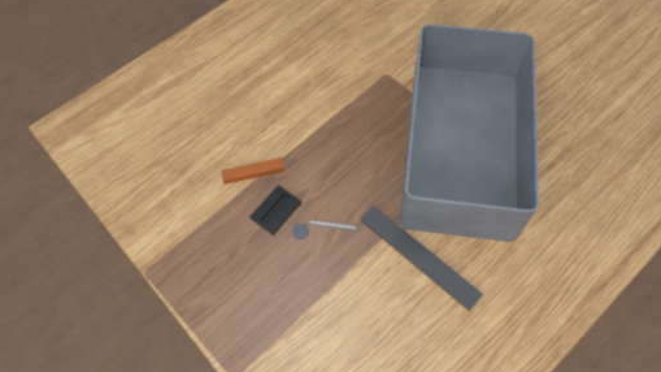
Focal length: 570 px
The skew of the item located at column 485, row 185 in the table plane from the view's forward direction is 13°.
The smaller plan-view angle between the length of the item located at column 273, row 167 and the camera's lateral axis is 13°.
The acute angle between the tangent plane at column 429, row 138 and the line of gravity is 90°.
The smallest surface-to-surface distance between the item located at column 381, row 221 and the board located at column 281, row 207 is 9 centimeters.
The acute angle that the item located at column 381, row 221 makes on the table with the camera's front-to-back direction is 43°.
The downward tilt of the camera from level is 63°.
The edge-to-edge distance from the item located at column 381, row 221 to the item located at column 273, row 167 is 14 centimeters.
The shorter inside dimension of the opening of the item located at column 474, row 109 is 16 centimeters.
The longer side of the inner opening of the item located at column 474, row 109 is 29 centimeters.
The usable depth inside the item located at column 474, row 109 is 10 centimeters.
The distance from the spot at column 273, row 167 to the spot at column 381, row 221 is 18 centimeters.
